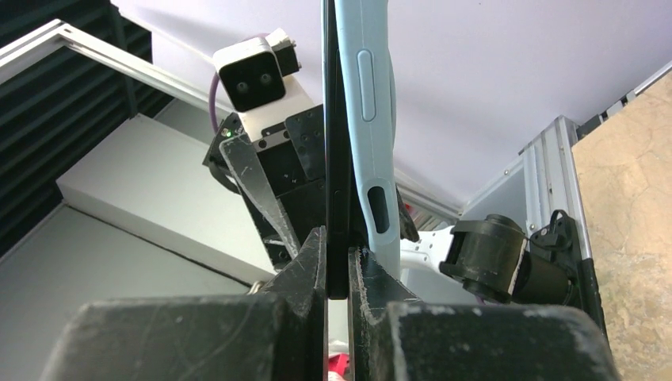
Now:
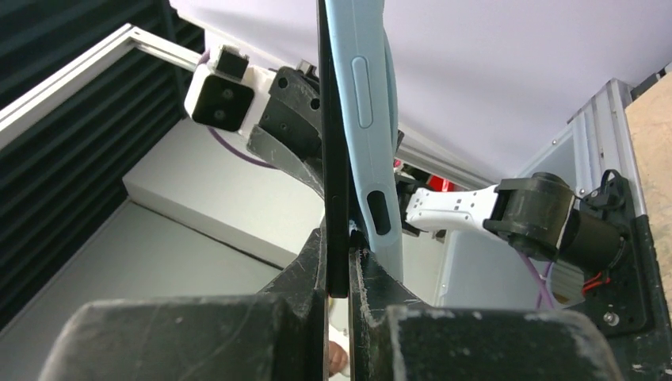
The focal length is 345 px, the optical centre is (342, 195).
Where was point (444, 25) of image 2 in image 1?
[403, 52]
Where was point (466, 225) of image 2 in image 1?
[423, 265]
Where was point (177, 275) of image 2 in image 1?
[118, 287]
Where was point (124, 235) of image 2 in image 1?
[56, 242]
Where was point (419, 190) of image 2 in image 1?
hidden
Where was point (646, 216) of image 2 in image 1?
[591, 259]
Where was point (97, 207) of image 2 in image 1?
[23, 211]
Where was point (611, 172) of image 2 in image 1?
[559, 212]
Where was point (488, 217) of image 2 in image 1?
[444, 259]
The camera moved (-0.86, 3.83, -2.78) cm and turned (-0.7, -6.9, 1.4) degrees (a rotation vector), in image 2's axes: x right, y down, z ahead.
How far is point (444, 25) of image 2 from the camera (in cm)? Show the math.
Same point in image 1: (403, 52)
Lens distortion: small
Corrected for the turn = (403, 52) rotated by (0.7, 6.9, -1.4) degrees = (444, 41)
Shift in y = 41 - 25 = 16 px
Pixels from centre = 41 - 195 = -154 px
Depth = (focal length * move down - pixels from centre * move ahead) / shift = (345 * 3.83 - (-154) * (-2.78)) / 16 = (1321.35 - 428.12) / 16 = 893.23 / 16 = 55.8 cm
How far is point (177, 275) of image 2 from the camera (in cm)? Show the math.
Same point in image 1: (118, 287)
Lens distortion: small
Corrected for the turn = (118, 287) rotated by (0.7, 6.9, -1.4) degrees = (176, 281)
Shift in y = 281 - 275 = 6 px, too small to triangulate
Estimated depth ≈ 270.6 cm
